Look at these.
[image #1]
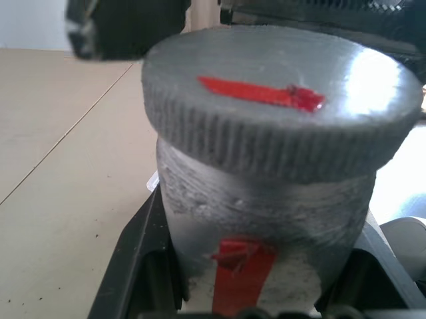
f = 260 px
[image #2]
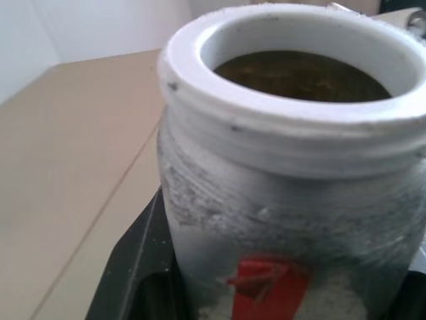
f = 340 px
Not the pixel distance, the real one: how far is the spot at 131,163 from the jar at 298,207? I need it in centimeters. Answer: 37.5 cm
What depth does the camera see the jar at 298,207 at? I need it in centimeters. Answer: 5.2 cm
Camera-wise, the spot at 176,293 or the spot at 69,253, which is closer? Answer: the spot at 176,293
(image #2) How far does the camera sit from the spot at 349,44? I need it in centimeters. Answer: 5.9 cm
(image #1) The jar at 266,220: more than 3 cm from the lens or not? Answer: yep
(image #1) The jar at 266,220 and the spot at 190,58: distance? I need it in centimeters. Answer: 4.1 cm
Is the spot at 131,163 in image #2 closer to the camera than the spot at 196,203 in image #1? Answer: nope
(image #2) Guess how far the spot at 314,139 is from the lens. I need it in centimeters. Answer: 4.7 cm
